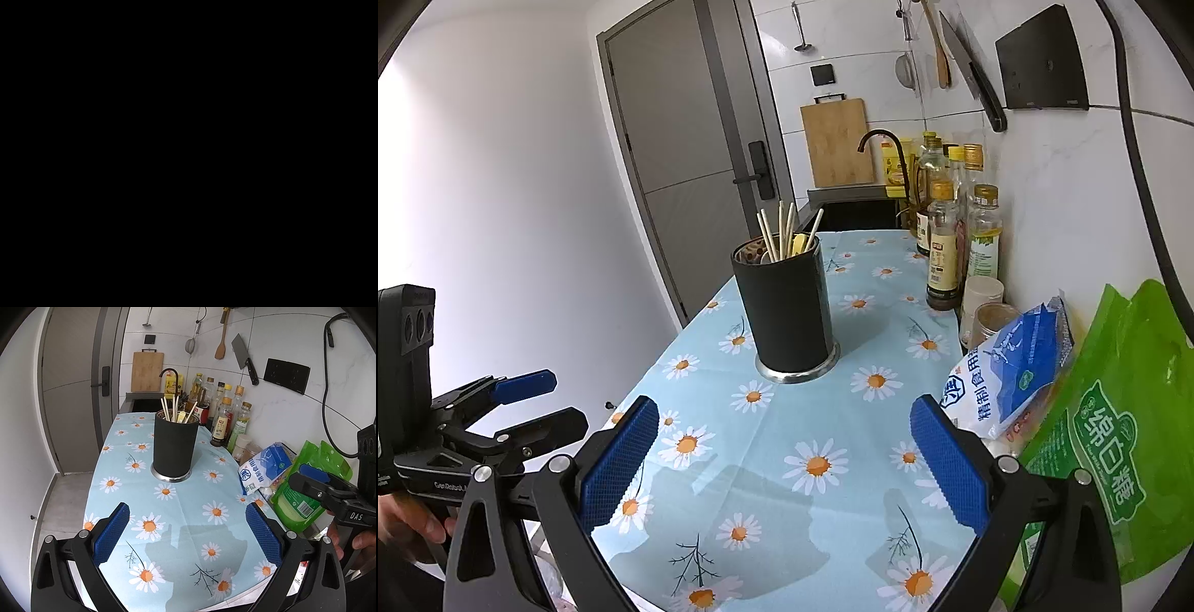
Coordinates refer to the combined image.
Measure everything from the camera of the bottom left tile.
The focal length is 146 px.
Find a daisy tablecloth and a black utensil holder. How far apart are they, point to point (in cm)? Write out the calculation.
Daisy tablecloth: pixel (178, 506), depth ~ 32.1 cm
Black utensil holder: pixel (175, 445), depth ~ 32.5 cm
Offset in the image plane ~ 13.8 cm
Depth offset = 32.5 - 32.1 = 0.4 cm
Total distance = sqrt(offset in the image plane**2 + depth offset**2) = sqrt(13.8**2 + 0.4**2) = 13.8 cm
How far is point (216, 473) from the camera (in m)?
0.44
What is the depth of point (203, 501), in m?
0.34
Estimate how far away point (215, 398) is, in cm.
61.1
